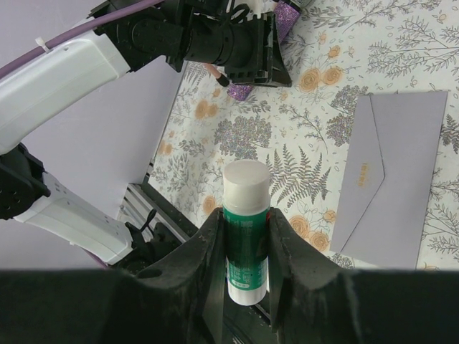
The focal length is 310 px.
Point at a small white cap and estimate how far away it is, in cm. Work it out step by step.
Pixel: (247, 172)
Edge pixels: (246, 160), (246, 215)
Size in the image = 215 - 160 = 55 px
Real size: about 2.1 cm
Depth = focal length * real size / size in the image = 310 * 2.1 / 55 = 11.8 cm
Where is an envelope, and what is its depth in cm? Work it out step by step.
Pixel: (394, 139)
Edge pixels: (346, 167), (430, 182)
Size in the image = sqrt((430 - 346)^2 + (182 - 167)^2) = 85 px
Real size: about 10.6 cm
Depth = focal length * real size / size in the image = 310 * 10.6 / 85 = 38.7 cm
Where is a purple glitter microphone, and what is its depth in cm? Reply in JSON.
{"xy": [285, 21], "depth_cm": 51.9}
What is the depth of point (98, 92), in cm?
74.0
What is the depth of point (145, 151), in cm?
87.6
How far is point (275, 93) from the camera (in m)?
0.548
